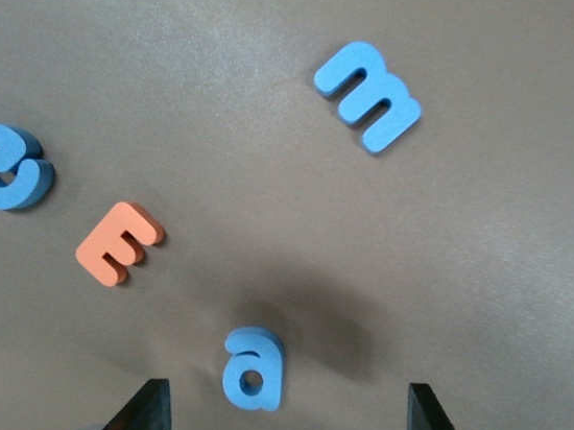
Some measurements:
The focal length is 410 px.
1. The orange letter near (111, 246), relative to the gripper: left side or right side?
The orange letter near (111, 246) is positioned to the gripper's left.
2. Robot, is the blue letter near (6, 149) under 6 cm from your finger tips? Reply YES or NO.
NO
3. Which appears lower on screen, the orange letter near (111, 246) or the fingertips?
The fingertips are lower in the picture.
